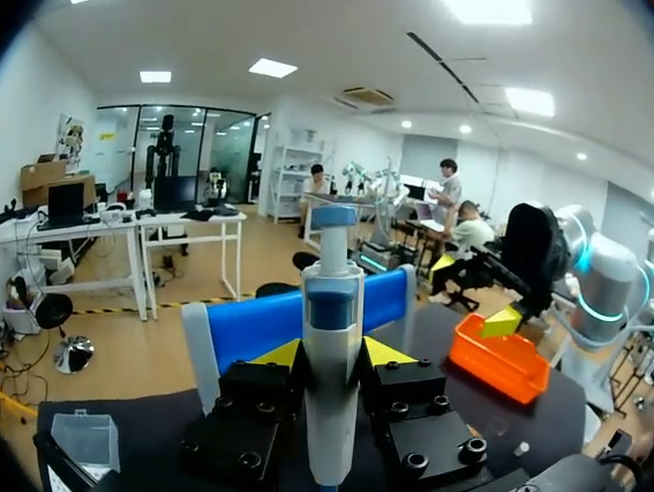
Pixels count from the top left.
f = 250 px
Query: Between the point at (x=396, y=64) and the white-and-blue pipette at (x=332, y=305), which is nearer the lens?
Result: the white-and-blue pipette at (x=332, y=305)
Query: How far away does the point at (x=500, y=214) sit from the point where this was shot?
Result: 4.20 m
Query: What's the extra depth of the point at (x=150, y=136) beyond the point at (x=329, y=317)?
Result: 3.81 m
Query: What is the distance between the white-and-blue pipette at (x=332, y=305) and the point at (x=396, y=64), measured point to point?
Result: 3.20 m
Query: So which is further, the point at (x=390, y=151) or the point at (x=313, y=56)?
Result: the point at (x=390, y=151)
